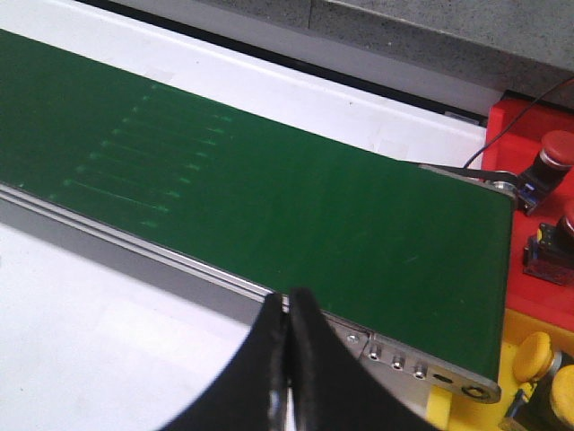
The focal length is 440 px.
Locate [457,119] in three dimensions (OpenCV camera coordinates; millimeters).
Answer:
(195, -96, 498)

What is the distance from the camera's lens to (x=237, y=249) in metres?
0.297

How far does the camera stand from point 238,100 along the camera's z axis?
49.1 cm

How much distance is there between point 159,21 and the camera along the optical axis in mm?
567

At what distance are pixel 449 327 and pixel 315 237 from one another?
0.334 feet

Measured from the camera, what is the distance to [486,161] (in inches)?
16.52

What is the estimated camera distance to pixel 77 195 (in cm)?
31.5

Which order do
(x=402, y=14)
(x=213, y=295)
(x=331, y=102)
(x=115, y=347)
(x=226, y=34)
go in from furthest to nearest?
1. (x=226, y=34)
2. (x=331, y=102)
3. (x=402, y=14)
4. (x=213, y=295)
5. (x=115, y=347)

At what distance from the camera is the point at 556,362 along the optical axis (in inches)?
11.59

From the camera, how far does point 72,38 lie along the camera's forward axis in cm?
53.6

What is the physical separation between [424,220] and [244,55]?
12.88 inches

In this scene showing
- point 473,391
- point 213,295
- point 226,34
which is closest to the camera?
point 473,391

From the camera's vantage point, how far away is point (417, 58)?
0.457 m

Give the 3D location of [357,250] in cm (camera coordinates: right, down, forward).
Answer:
(5.0, 3.1, 30.4)

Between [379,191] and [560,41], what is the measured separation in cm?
26.6

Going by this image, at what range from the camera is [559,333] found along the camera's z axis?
12.81 inches

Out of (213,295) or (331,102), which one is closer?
(213,295)

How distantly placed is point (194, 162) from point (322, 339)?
272mm

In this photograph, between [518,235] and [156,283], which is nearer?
[156,283]

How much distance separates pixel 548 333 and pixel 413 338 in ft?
0.434

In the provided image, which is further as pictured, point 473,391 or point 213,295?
point 213,295

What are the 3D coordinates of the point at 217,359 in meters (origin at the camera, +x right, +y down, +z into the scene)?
(-0.048, 0.112, 0.323)

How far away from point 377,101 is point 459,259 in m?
0.254
